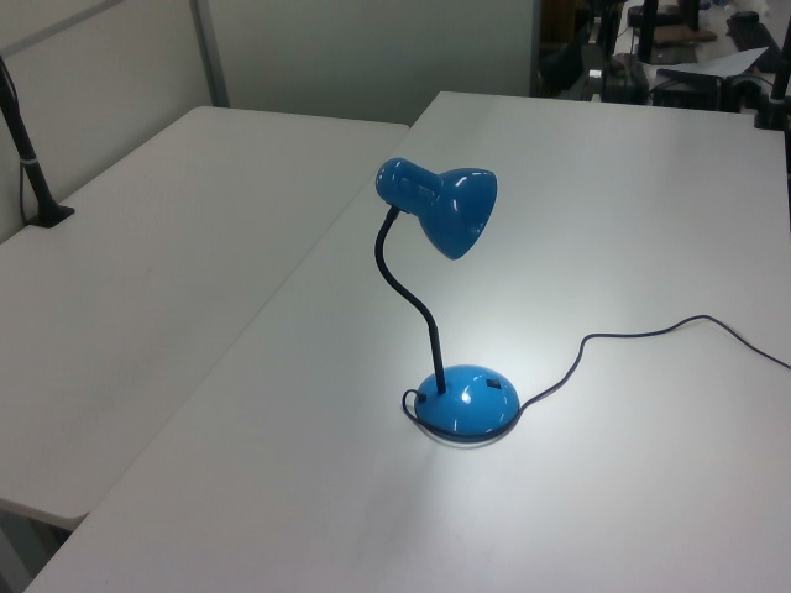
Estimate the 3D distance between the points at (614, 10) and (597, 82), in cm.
9.2
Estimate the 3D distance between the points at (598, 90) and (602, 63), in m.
0.057
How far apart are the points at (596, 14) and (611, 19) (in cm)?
3.0
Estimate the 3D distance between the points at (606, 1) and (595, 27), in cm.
3.3
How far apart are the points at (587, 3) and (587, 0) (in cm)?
0.3
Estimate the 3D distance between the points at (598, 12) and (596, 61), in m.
0.060
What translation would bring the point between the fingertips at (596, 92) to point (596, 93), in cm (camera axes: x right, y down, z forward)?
-0.1, 0.3, -0.6
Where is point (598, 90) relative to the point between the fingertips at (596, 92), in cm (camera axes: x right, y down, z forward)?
-0.1, 0.2, -1.5
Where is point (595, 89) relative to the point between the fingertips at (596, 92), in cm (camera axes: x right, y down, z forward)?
-0.6, 0.1, -1.5
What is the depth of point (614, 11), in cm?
98.7
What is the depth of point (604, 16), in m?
0.946
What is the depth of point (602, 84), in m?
1.030
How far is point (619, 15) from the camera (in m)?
0.981
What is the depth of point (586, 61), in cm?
98.5
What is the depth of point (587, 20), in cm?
97.6
